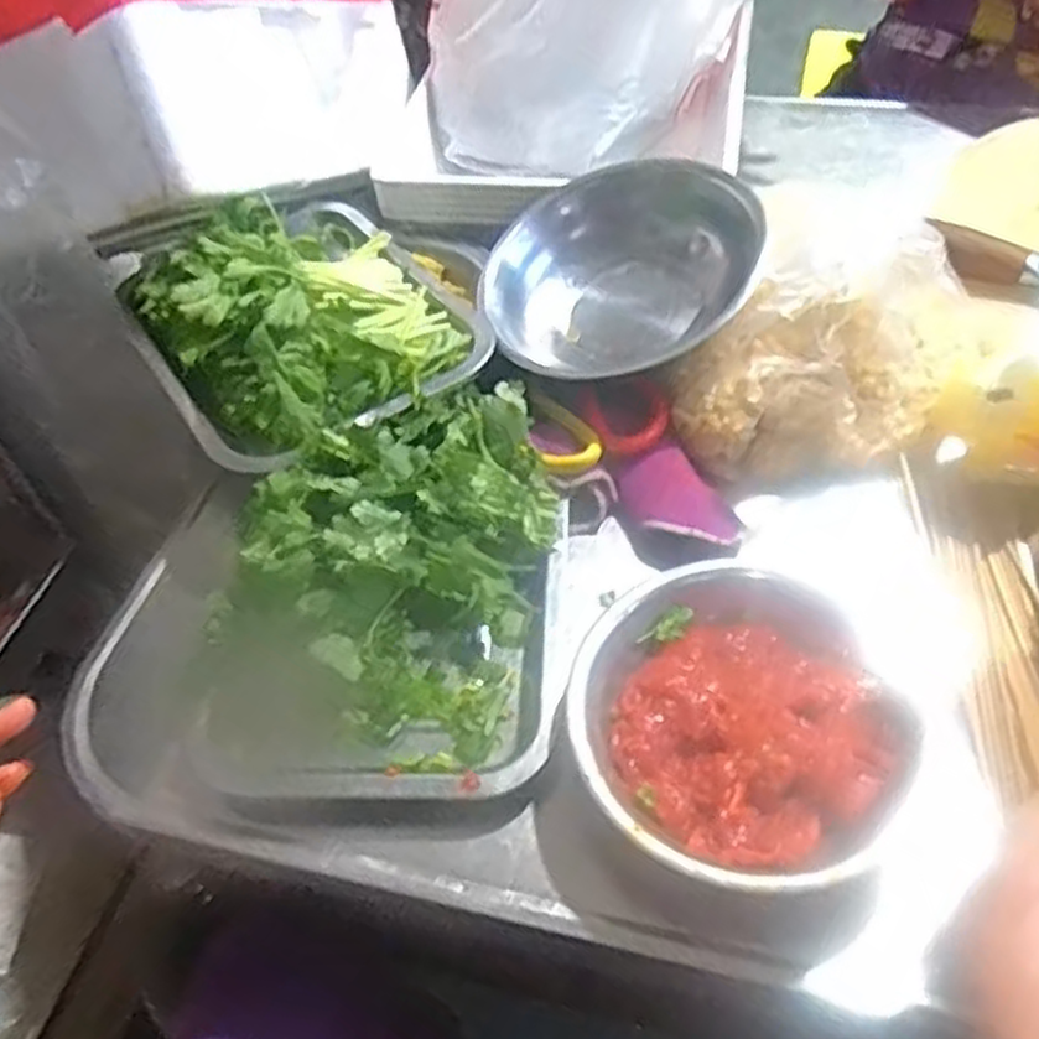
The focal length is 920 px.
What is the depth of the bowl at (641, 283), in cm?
60.1
